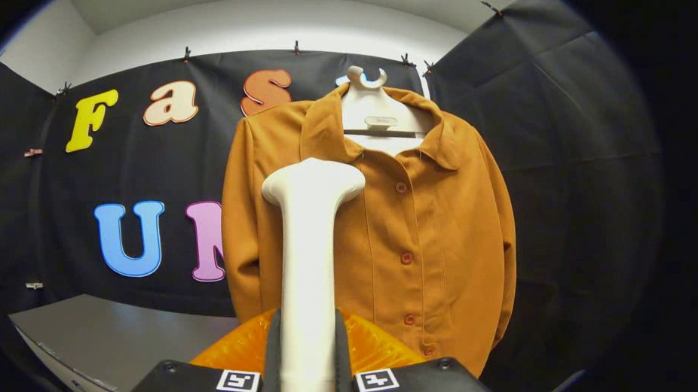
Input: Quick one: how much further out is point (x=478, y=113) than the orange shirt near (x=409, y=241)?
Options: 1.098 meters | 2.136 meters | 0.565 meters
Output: 0.565 meters
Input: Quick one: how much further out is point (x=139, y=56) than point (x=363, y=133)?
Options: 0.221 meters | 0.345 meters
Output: 0.345 meters
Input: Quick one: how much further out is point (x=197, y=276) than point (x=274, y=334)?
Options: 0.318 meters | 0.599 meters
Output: 0.599 meters
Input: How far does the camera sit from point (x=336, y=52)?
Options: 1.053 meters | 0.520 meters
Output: 1.053 meters
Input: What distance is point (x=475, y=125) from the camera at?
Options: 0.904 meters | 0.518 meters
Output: 0.904 meters
